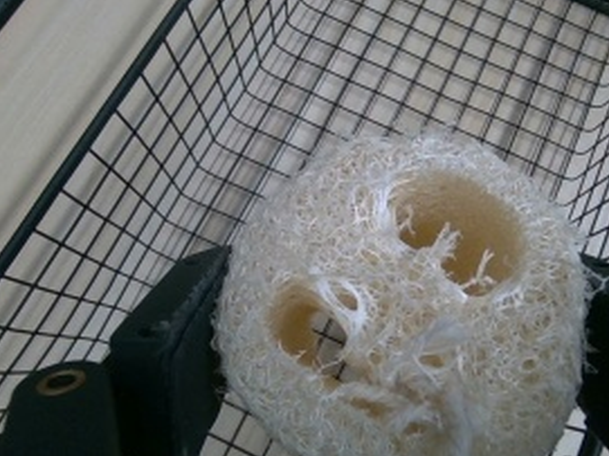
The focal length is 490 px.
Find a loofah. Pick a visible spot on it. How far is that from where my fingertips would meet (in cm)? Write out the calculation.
Where the fingertips would meet: pixel (387, 282), depth: about 11.4 cm
Loofah: pixel (457, 338), depth: about 7.0 cm
Forward = object depth - fingertip depth = 7.0 - 11.4 = -4.4 cm
Right of the fingertips: about 0.6 cm
Down from the fingertips: about 0.5 cm
Total distance = sqrt(forward^2 + right^2 + down^2) = sqrt((-4.4)^2 + 0.6^2 + 0.5^2) = 4.5 cm
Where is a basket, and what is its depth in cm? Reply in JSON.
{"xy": [565, 70], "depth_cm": 22.6}
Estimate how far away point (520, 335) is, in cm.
7.1
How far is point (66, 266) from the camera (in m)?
0.19
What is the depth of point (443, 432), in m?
0.07
